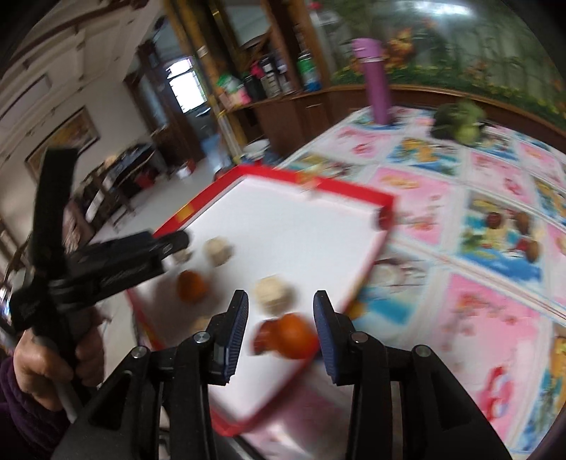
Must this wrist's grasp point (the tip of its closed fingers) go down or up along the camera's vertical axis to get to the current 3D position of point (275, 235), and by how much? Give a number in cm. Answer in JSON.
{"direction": "up", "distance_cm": 4.2}

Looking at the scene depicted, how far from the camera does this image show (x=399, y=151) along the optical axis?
0.320 m

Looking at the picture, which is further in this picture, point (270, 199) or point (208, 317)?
point (270, 199)

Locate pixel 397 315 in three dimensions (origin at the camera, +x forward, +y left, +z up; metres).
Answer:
(0.149, -0.094, -0.061)

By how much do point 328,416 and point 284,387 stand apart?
0.126ft

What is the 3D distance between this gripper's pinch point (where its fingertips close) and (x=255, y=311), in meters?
0.065

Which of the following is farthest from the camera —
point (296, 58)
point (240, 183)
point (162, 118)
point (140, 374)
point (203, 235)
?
point (162, 118)

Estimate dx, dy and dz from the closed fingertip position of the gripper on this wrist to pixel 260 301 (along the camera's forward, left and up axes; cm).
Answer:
(3.3, 1.6, -1.1)

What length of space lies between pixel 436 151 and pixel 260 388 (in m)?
0.425

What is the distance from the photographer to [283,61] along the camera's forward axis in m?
1.160

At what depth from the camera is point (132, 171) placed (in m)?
2.745

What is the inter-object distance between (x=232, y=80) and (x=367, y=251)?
6.406ft

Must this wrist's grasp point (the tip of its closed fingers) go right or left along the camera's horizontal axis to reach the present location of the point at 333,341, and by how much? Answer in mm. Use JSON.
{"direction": "right", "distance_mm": 20}

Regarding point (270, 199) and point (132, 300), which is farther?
point (270, 199)

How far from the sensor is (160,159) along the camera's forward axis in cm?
305.9

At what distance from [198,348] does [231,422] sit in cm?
11.0

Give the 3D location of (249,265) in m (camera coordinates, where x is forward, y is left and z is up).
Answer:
(0.225, 0.032, -0.027)

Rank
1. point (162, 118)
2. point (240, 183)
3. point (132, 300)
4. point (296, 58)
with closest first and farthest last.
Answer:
point (132, 300) < point (240, 183) < point (296, 58) < point (162, 118)

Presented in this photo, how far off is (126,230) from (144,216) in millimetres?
328

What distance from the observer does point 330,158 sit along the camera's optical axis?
1.180ft

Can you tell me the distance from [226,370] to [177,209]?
2.463m

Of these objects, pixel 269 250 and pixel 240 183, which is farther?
pixel 240 183

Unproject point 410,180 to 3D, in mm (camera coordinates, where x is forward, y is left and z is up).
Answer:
(260, -182, 83)

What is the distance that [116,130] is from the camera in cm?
310.1

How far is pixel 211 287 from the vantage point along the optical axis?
0.711 feet

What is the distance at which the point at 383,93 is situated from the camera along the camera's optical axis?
377 mm

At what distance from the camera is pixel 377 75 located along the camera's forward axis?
34.9cm
